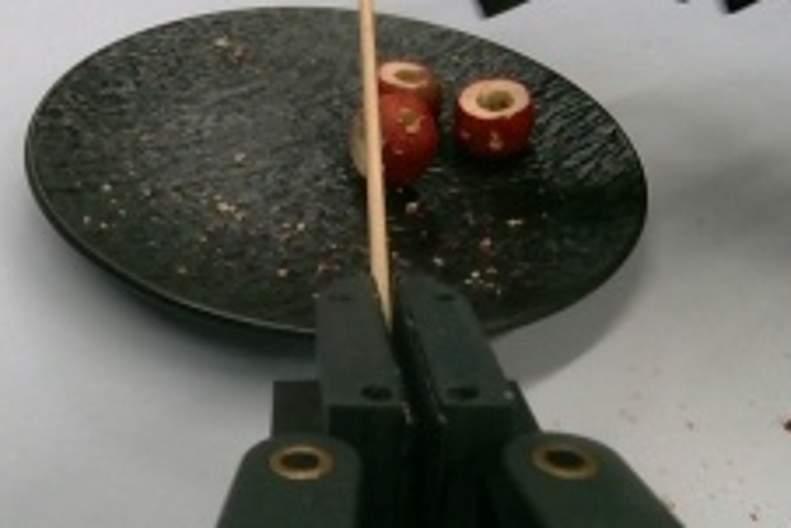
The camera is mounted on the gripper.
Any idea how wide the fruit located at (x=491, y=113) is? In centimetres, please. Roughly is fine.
3
